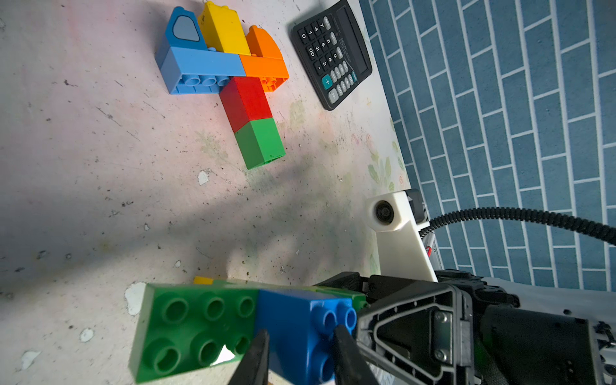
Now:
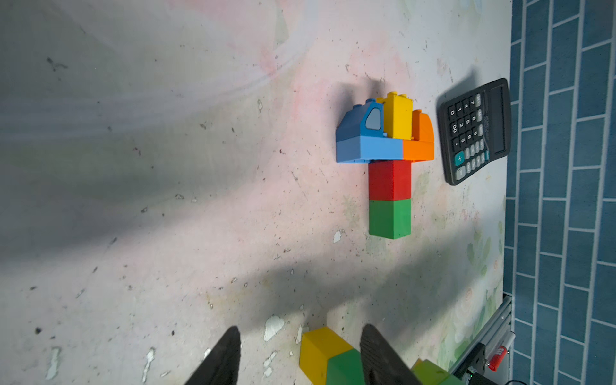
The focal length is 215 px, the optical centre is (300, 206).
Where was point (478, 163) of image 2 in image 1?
[347, 85]
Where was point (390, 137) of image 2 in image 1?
[220, 51]
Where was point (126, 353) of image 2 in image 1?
out of view
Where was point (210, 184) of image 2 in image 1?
out of view
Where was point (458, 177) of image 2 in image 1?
[332, 100]
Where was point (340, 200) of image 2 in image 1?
[192, 137]
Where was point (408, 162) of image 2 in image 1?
[255, 79]
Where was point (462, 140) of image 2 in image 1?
[324, 63]
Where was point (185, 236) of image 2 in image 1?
out of view
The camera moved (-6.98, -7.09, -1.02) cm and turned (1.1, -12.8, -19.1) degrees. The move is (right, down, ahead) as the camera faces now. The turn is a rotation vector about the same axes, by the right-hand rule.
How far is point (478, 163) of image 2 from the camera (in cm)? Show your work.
Same point in image 1: (347, 85)
Lens distortion: small, but non-square pixels can throw off triangulation
Estimated depth ~ 34.7 cm
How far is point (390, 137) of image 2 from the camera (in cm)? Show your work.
Same point in image 1: (220, 51)
Lens distortion: small, but non-square pixels can throw off triangulation
Estimated depth ~ 21.4 cm
